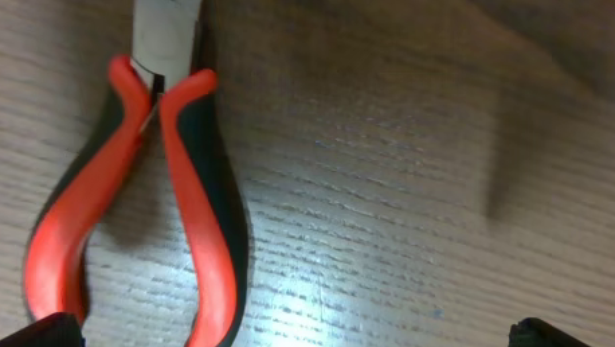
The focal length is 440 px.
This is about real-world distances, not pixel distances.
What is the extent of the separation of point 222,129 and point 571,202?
9.2cm

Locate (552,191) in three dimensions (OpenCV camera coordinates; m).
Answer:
(0.063, 0.005, 0.114)

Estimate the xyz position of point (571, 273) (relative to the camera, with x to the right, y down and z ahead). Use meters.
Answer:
(0.074, 0.028, 0.123)

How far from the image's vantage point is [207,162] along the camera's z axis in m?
0.10

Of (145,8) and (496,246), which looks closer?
(145,8)

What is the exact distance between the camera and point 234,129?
0.11 meters

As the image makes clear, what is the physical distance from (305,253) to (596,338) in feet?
0.31

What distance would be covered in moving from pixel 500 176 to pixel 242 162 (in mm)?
66

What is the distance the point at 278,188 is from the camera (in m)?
0.11

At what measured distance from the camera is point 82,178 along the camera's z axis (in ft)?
0.32

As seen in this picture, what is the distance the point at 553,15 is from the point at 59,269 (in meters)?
0.13

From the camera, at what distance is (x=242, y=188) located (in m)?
0.11

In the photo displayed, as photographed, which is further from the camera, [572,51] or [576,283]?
[576,283]

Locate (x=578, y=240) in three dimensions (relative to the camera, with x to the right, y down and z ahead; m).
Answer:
(0.074, 0.018, 0.119)

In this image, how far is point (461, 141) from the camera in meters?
0.11

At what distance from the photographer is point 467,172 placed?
0.366 ft

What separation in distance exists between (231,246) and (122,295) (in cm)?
4.2

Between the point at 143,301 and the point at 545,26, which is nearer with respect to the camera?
the point at 545,26

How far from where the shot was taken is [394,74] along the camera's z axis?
4.04 inches

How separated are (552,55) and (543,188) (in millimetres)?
33

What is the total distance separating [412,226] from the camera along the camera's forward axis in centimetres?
11.6
